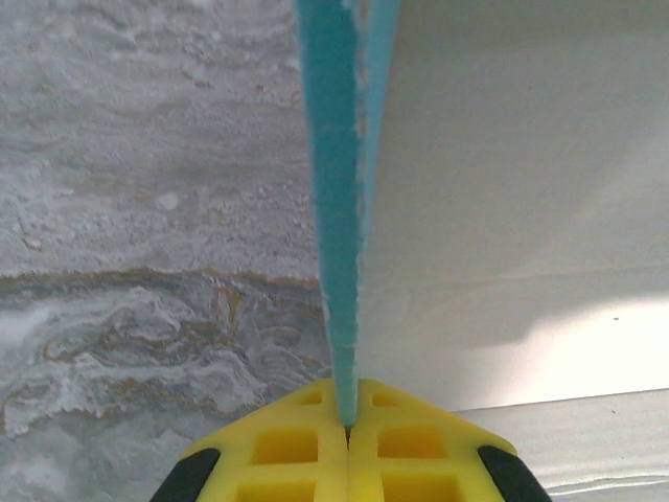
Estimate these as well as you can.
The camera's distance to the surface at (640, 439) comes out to 130mm.
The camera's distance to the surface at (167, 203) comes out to 193mm.
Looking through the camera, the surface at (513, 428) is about 134mm away.
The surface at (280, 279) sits 171mm from the camera.
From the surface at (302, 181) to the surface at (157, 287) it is 80mm.
